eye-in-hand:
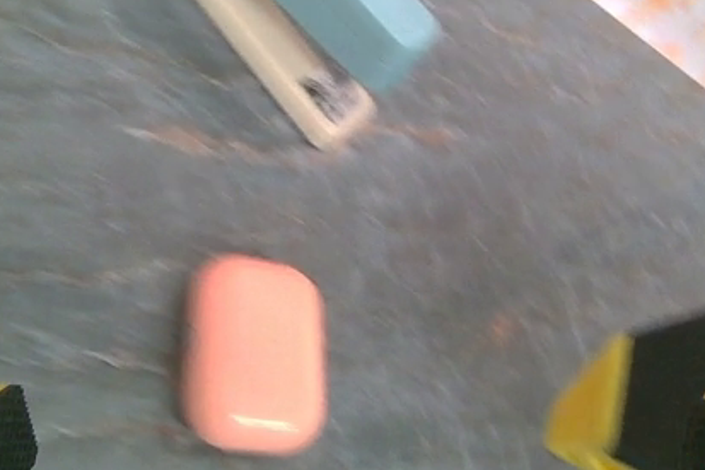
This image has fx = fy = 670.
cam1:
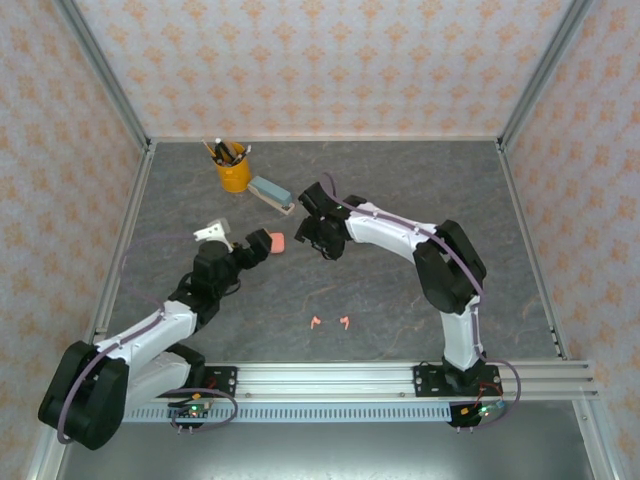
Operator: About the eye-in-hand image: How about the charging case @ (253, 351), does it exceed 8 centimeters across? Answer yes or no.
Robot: No.
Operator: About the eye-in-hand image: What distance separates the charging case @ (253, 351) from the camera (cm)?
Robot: Around 20.2 centimeters.
